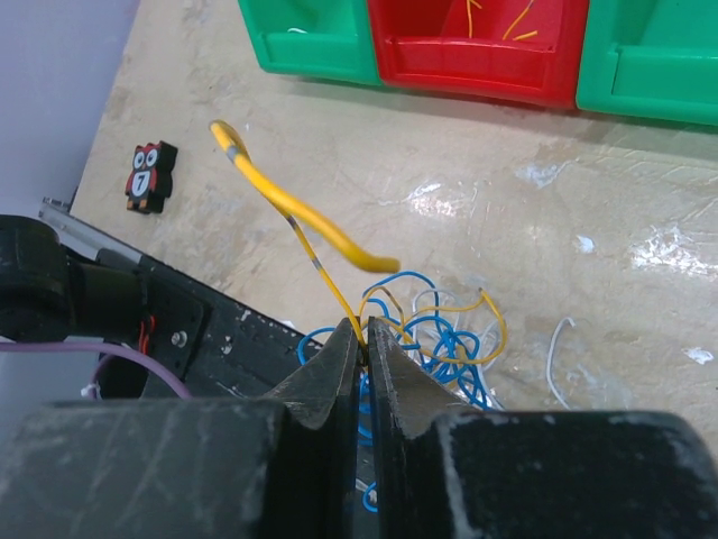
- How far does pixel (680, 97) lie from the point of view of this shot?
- Approx. 18.0cm.
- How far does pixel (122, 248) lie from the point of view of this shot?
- Approx. 46.3cm.
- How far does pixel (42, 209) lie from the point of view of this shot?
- Approx. 58.4cm.
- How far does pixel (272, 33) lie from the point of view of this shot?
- Approx. 32.7cm.
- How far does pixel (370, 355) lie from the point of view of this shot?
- Approx. 10.8cm.
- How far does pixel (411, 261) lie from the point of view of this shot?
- Approx. 27.7cm.
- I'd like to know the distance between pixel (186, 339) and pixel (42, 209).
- Approx. 38.6cm.
